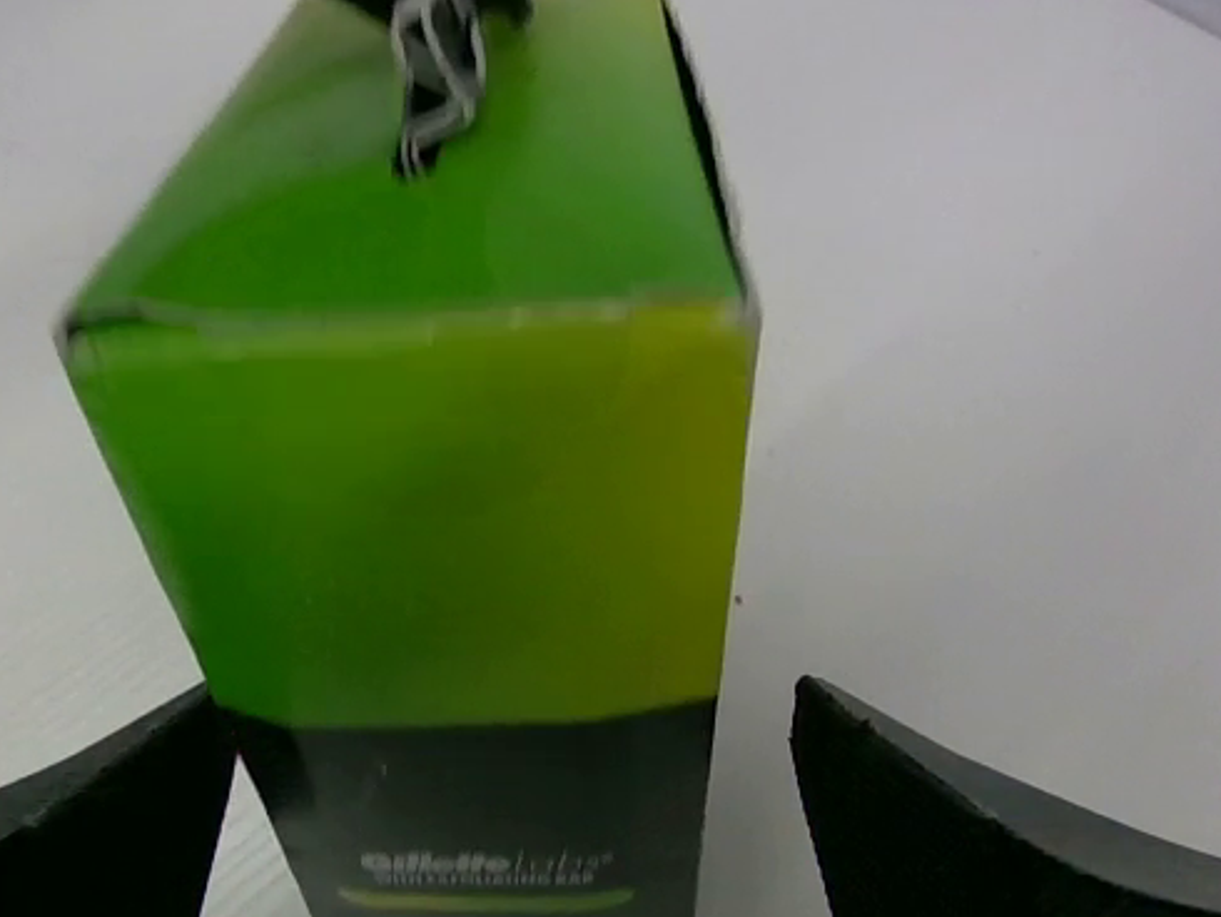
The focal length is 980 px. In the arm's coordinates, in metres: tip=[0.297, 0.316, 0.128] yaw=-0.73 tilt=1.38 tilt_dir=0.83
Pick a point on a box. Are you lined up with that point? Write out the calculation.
Box: pixel (417, 424)
Where the gripper would land if lowered straight down: (508, 714)
Error right in the image ≈ -0.010 m
Error up in the image ≈ -0.006 m (measured in the arm's xy plane; from this camera angle, the point appears above the landing spot)
Image right, in the arm's axes = (cos(yaw), sin(yaw)) = (cos(-0.73), sin(-0.73)) = (0.745, -0.667)
Image up, in the arm's axes = (-sin(yaw), cos(yaw)) = (0.667, 0.745)
Move = error right × image right + error up × image up = -0.010 × (0.745, -0.667) + (-0.006) × (0.667, 0.745) = (-0.011, 0.002) m
Target = tip + move = (0.297, 0.316) + (-0.011, 0.002) = (0.286, 0.318) m
Distance to move = √((-0.011)² + 0.002²) = 0.011 m
Lined up (within 0.02 m)? 0.011 < 0.02, so yes
